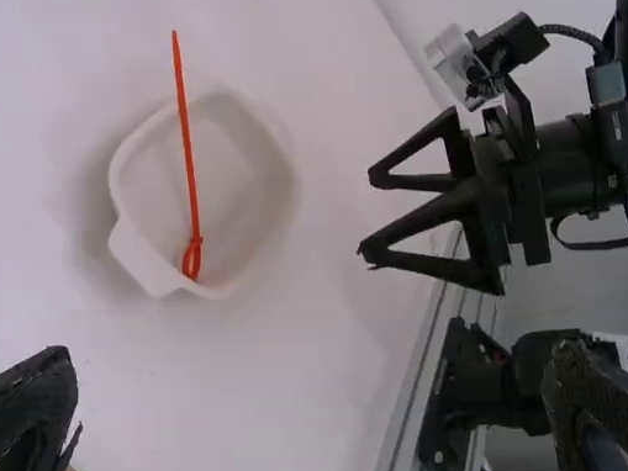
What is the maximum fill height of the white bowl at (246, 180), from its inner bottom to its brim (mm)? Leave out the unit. 39
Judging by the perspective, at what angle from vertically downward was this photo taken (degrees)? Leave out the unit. 51
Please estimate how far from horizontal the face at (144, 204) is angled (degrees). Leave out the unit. 1
